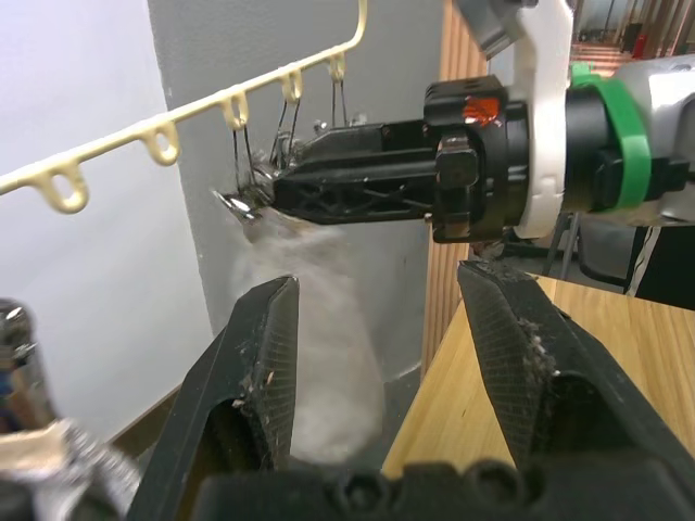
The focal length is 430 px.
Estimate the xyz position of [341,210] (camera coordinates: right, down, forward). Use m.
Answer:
(-0.003, -0.018, 0.163)

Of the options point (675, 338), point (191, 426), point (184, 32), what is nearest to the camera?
point (191, 426)

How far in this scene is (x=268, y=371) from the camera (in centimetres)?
7.1

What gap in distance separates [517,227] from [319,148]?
85 millimetres

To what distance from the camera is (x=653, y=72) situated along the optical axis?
0.147 metres

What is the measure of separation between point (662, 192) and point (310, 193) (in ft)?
0.417

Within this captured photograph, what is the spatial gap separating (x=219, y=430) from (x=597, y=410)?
55mm

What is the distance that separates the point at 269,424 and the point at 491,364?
1.76 inches

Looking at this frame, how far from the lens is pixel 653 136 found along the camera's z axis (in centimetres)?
14.5

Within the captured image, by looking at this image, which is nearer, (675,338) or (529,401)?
(529,401)

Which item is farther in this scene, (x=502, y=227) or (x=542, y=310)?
(x=502, y=227)

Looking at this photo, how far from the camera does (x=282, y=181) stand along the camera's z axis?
165 millimetres

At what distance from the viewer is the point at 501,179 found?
15.2 centimetres

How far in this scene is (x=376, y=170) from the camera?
0.156 metres

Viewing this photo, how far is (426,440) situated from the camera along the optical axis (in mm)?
321

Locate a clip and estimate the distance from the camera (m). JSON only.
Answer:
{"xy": [247, 201], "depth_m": 0.170}

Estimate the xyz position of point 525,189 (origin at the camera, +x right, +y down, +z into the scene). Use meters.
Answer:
(0.063, -0.025, 0.154)

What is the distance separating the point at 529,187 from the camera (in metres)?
0.153
